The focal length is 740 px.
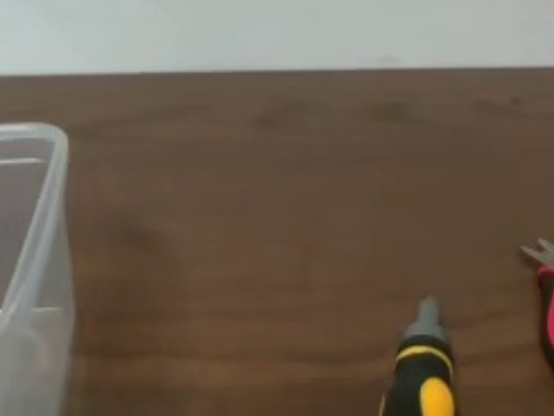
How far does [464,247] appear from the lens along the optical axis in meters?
0.408

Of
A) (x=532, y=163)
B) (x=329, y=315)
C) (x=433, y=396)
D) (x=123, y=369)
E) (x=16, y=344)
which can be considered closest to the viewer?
(x=16, y=344)

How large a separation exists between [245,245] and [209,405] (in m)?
0.114

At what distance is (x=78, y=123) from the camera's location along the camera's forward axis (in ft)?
1.765

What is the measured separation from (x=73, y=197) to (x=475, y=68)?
35.0cm

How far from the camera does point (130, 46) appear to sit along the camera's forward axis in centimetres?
59.4

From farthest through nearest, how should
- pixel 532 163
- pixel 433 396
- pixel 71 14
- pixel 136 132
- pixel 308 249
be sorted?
pixel 71 14, pixel 136 132, pixel 532 163, pixel 308 249, pixel 433 396

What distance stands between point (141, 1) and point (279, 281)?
0.966ft

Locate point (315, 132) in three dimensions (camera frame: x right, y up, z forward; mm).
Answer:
(27, 54, 520)

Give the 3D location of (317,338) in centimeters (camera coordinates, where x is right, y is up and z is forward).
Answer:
(1.9, -6.1, 35.0)

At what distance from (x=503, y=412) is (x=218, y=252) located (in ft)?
0.561

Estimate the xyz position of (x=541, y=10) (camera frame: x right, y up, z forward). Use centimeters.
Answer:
(21.3, 16.0, 58.1)

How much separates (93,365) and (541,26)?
0.448 m

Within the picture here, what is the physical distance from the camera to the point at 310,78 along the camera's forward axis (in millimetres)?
599

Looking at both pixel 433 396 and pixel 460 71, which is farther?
pixel 460 71

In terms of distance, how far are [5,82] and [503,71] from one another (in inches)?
16.19

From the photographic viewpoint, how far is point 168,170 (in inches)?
18.95

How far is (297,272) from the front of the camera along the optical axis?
391 mm

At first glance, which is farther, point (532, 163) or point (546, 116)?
point (546, 116)

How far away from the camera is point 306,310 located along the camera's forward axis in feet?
1.200

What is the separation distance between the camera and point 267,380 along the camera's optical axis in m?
0.329

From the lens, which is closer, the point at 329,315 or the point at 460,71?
the point at 329,315

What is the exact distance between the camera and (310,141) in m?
0.511
